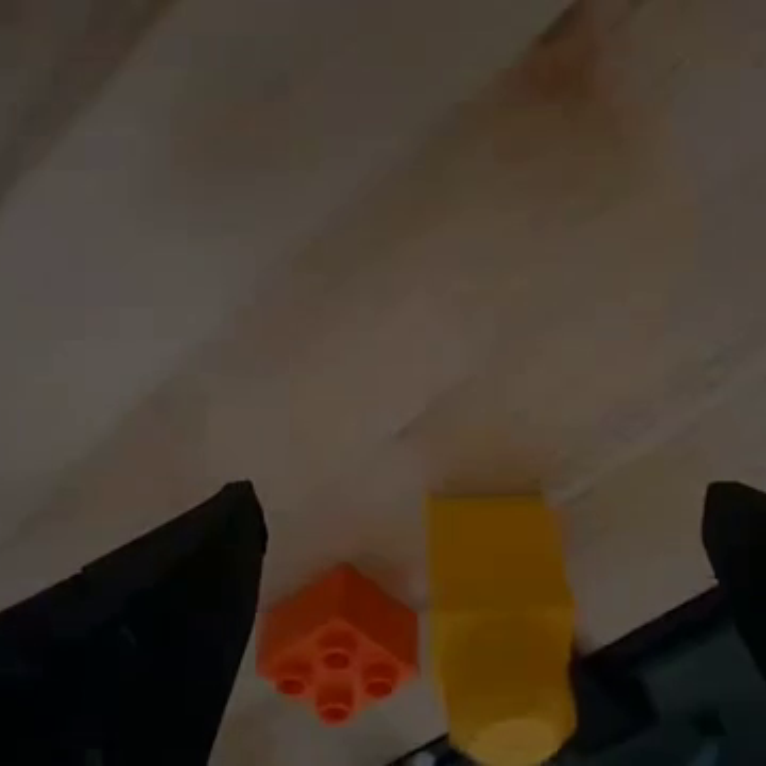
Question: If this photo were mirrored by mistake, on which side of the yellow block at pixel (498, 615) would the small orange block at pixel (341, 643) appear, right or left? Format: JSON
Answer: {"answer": "right"}

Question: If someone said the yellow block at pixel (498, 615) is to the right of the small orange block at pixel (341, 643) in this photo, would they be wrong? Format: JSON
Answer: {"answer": "no"}

